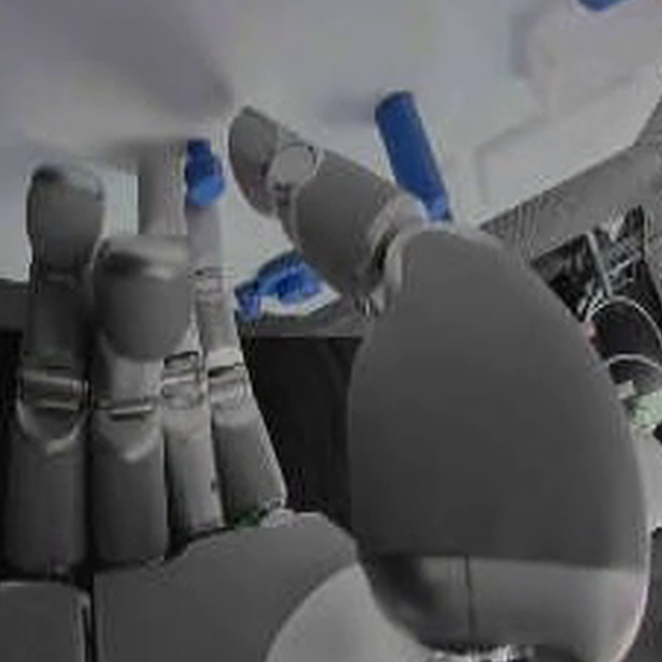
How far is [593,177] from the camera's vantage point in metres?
0.367

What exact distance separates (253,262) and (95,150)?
15.1 centimetres

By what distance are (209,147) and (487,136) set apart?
0.544 feet

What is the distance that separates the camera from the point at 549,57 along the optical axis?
153mm

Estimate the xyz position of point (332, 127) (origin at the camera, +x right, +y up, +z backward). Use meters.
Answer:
(0.001, 0.068, -0.155)

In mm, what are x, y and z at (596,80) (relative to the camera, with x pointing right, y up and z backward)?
(154, 109, -178)

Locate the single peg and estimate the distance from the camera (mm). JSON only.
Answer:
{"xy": [399, 144], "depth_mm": 132}

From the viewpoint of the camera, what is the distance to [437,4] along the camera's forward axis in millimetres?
113

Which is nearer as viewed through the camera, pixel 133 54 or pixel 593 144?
pixel 133 54

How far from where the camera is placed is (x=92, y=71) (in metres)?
0.086

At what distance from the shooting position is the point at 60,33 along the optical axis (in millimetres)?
72

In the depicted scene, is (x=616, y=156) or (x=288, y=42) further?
(x=616, y=156)

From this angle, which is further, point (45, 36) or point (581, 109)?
point (581, 109)

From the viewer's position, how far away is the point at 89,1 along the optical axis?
6.9 cm

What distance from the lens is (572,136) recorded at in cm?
23.8

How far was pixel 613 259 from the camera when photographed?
1144mm

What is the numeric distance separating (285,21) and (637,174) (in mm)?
533

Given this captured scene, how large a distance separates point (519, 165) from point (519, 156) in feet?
0.060
